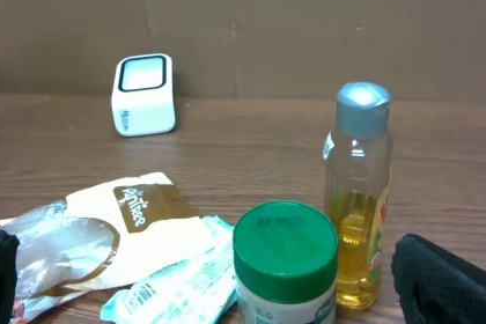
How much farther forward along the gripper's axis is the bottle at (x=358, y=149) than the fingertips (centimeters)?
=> Looks like 12.8 centimeters.
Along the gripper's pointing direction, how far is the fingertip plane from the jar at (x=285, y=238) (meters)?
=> That'd be 0.104 meters.
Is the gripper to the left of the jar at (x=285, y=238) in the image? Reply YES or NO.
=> YES.
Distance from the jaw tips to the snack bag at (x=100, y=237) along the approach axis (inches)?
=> That'd be 6.9 inches.
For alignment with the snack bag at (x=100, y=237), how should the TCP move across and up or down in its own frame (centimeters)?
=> It's 9.9 centimeters to the left and 15.9 centimeters down in the gripper's frame.
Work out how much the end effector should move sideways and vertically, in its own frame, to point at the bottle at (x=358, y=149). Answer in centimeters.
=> The sideways and vertical offset from the gripper's axis to the bottle at (x=358, y=149) is 8.7 centimeters to the right and 4.4 centimeters down.
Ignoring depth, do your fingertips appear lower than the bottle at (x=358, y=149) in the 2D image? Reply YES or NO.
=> YES.
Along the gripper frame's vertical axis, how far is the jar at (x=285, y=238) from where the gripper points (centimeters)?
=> The up/down offset of the jar at (x=285, y=238) from the tool axis, in gripper coordinates, is 9.3 centimeters down.
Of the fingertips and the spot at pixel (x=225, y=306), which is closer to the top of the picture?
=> The fingertips are nearer the top of the picture than the spot at pixel (x=225, y=306).
